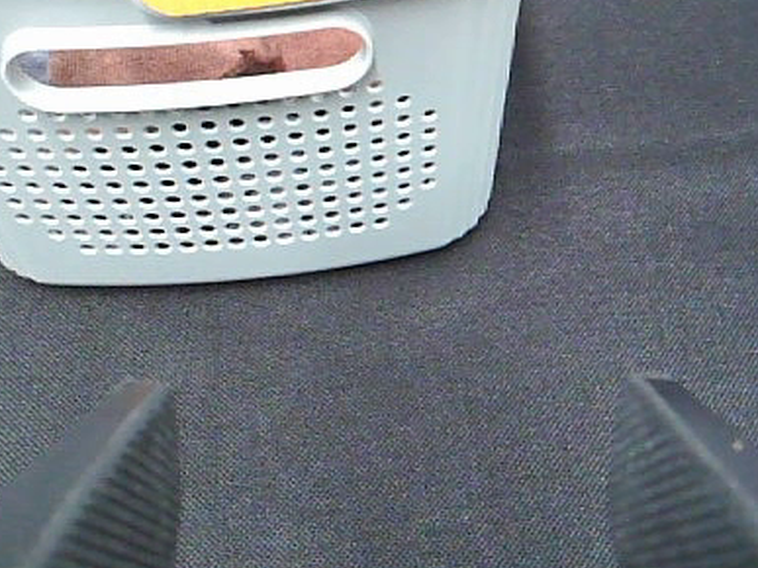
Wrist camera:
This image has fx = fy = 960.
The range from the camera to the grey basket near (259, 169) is 0.37 meters.
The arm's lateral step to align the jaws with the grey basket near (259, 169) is 0.05 meters left.
